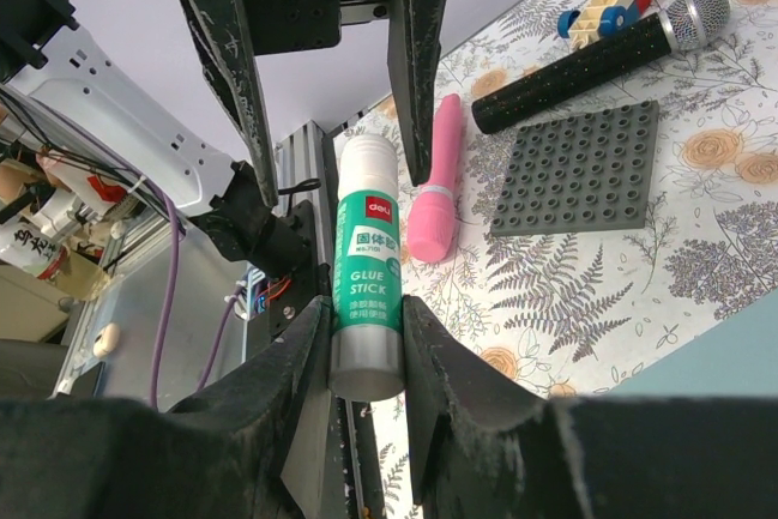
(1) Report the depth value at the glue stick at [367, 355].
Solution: The camera is 12.4 centimetres from the glue stick at [367, 355].
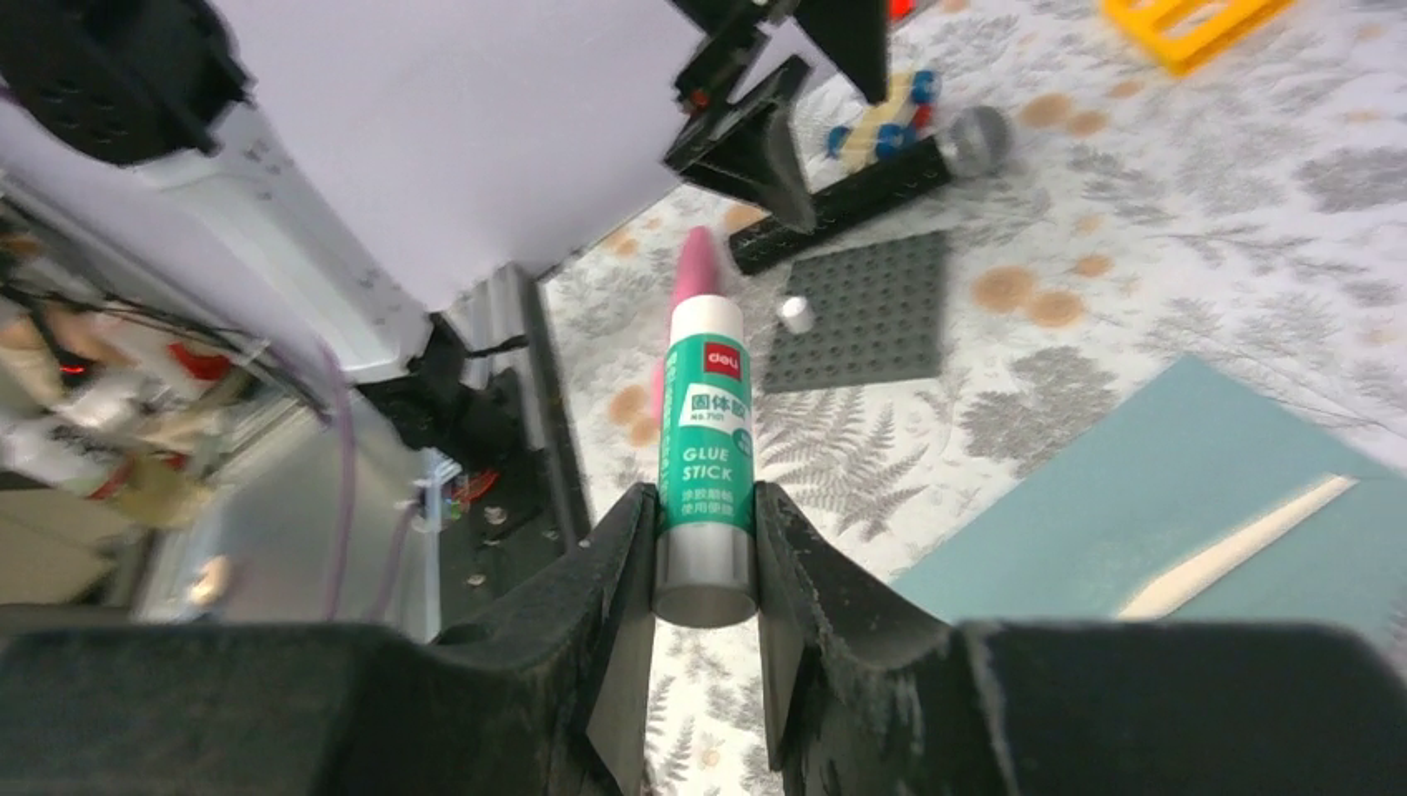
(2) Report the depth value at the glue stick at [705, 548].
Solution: The camera is 12.6 centimetres from the glue stick at [705, 548].
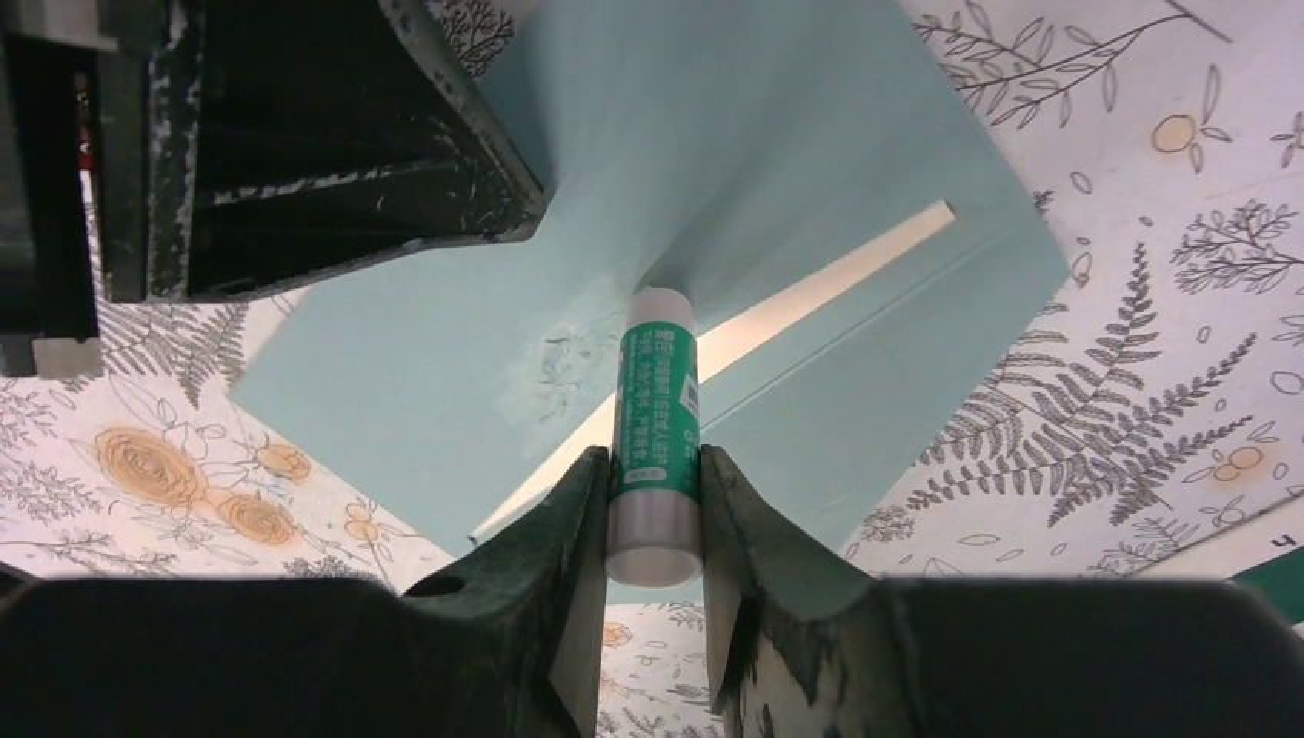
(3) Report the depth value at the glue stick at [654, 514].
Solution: The camera is 12.6 centimetres from the glue stick at [654, 514].
